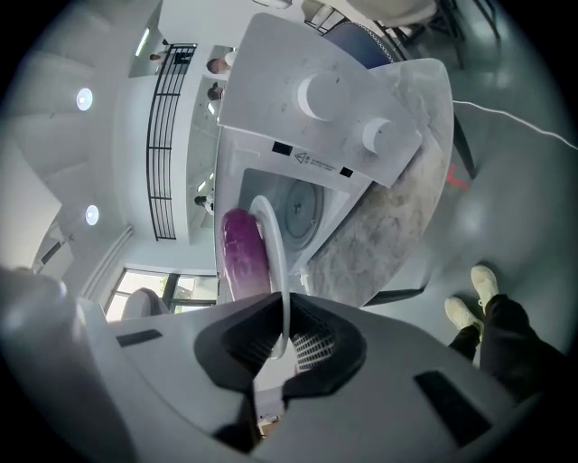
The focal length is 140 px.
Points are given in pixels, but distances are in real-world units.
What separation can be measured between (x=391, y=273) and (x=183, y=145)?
4507 mm

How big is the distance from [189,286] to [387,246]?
4.750 meters

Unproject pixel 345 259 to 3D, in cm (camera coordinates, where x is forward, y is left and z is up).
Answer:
(27.8, -12.2, -6.6)

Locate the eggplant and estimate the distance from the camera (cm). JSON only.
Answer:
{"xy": [242, 254], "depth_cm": 12.2}

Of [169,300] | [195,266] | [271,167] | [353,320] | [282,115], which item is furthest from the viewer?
[195,266]

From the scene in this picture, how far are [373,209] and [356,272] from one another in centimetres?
12.7

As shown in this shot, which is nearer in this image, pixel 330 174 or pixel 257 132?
pixel 257 132

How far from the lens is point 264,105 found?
7.9 centimetres

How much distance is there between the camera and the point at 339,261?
0.294m

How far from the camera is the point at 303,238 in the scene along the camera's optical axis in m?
0.348

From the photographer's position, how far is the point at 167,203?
130.06 inches

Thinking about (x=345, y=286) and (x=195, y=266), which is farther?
(x=195, y=266)

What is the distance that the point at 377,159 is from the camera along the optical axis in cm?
13.6

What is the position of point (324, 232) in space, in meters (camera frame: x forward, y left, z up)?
(0.296, -0.080, -0.008)

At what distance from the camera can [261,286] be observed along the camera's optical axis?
0.395 feet

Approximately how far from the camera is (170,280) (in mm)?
3174

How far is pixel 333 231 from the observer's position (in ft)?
1.040

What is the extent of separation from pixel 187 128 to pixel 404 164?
4.440 metres
